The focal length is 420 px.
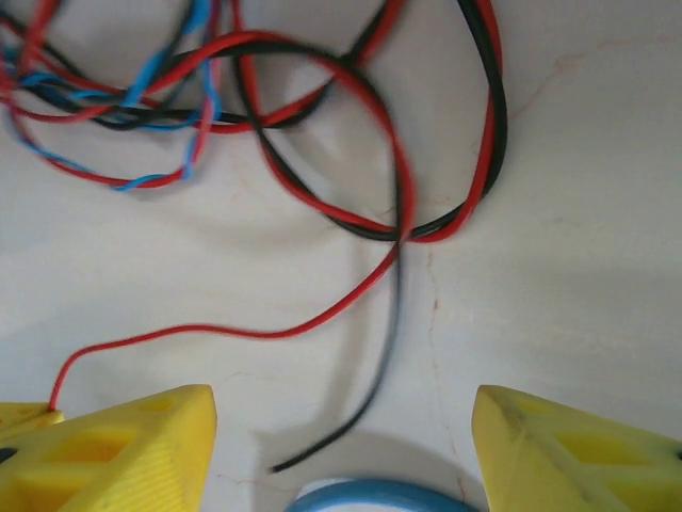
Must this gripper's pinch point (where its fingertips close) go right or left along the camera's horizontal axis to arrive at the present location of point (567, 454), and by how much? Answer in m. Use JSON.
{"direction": "right", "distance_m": 0.034}

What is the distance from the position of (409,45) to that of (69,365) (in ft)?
0.899

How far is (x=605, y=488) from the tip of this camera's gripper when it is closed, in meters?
0.051

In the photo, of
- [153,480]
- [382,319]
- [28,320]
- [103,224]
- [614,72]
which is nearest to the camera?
[153,480]

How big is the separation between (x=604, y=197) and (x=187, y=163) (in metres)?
0.138

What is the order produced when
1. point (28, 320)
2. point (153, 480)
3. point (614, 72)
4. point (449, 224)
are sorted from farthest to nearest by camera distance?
point (28, 320) > point (449, 224) > point (614, 72) > point (153, 480)

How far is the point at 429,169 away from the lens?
0.123m

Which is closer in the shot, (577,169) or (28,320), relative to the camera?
(577,169)

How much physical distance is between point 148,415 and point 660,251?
0.123 meters

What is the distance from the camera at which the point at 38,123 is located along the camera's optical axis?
0.199 metres

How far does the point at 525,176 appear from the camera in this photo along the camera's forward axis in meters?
0.112

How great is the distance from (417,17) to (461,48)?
1.5cm

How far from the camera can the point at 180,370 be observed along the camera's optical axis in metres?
0.212

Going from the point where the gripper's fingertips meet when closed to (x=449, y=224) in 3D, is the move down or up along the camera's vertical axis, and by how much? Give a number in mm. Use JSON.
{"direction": "up", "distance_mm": 43}

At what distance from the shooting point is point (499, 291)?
126 millimetres

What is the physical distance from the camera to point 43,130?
199 millimetres

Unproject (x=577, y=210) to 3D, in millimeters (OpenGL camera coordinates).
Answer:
(63, 12, -110)

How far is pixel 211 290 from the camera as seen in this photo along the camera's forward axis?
0.183m

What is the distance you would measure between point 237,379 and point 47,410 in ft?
0.360

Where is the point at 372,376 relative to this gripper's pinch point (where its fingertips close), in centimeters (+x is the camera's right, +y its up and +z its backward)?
(1.1, -1.2, -6.4)

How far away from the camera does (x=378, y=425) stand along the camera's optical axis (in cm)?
16.4

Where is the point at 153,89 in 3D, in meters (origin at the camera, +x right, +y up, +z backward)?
(-0.065, 0.059, -0.146)

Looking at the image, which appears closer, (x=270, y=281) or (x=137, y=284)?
(x=270, y=281)

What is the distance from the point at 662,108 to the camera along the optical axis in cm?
9.5

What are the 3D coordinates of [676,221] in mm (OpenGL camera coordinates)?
(82, 8, -101)

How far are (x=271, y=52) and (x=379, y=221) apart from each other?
6.2cm

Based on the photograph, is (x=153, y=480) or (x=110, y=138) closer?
(x=153, y=480)
